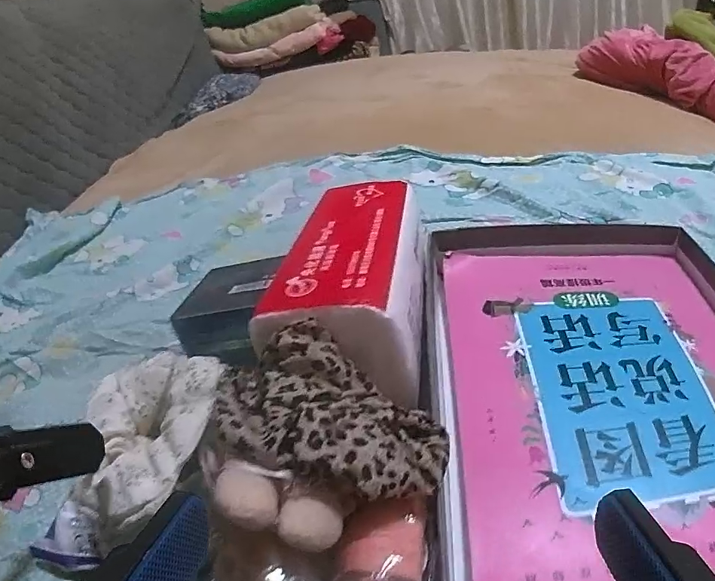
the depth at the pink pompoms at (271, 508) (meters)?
Maybe 0.148 m.

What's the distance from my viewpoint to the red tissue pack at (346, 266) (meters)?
It's roughly 0.246 m from the lens.

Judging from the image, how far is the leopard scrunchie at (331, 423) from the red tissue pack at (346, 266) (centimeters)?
Around 9.8 cm, point to point.

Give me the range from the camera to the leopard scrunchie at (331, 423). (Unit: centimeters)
It's about 17.0 cm away.

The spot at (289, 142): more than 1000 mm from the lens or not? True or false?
false

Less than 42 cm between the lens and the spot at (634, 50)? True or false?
false

